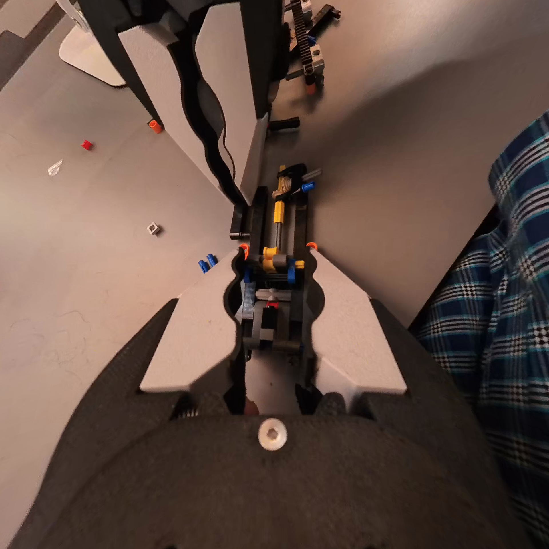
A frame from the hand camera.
Operator: Depth of pixel x=491, y=176 from the viewer? Give it in cm.
Robot: Approximately 11.6 cm.
Operator: Of the two, pixel x=434, y=147 and pixel x=232, y=108, which is closest to the camera?
Robot: Pixel x=232, y=108.
Operator: how much behind pixel x=401, y=176 is pixel x=83, y=355
Give it in cm.
Robot: Approximately 2.7 cm.
Operator: how about pixel x=218, y=65, is it farther than 5.6 cm from the camera
Robot: Yes.
Operator: What's the range from the camera to pixel x=117, y=38? Give it in cm.
Robot: Approximately 11.0 cm.
Operator: What is the distance between pixel x=491, y=176 and pixel x=117, y=38, measured point to point? Give it in cm.
Robot: Approximately 19.5 cm.
